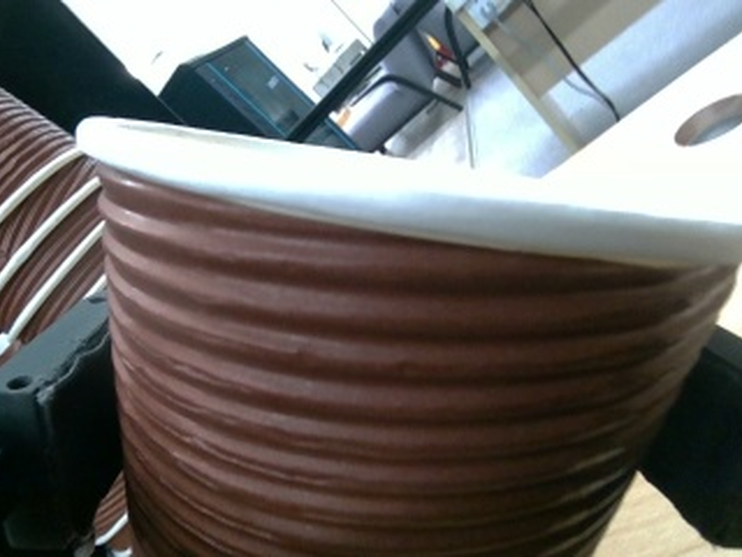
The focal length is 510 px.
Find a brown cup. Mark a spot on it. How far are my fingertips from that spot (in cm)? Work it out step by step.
Where the fingertips would meet: at (365, 307), depth ≈ 11.2 cm
Brown cup: at (397, 395), depth ≈ 5.1 cm
Forward = object depth - fingertip depth = 5.1 - 11.2 = -6.1 cm
Right of the fingertips ≈ -0.2 cm
Down from the fingertips ≈ 0.5 cm
Distance = √(forward² + right² + down²) = √((-6.1)² + (-0.2)² + 0.5²) = 6.1 cm
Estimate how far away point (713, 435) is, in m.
0.069
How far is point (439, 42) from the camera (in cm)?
334.4
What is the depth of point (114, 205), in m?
0.058
